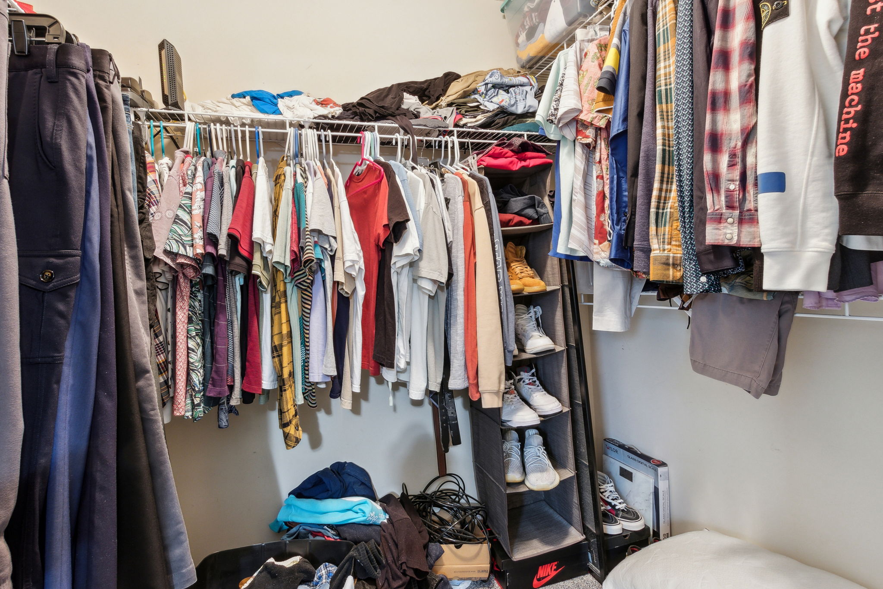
From the lens, the coiled black cable is about 197 centimeters away.
The range from the camera to the gray trousers is 117 centimeters.
From the viewpoint of this photo, the blue folded towel is 182 centimeters away.
The actual distance between the cardboard box at (640, 483) and the gray trousers at (742, 339) is close to 101 centimeters.
Between the cardboard box at (640, 483) and pixel (371, 297), the one lying at greater depth is the cardboard box at (640, 483).
Seen from the camera, of pixel (60, 250) and the wire closet rod at (334, 122) the further one is the wire closet rod at (334, 122).
The scene depth at pixel (301, 220) is 156 centimeters.
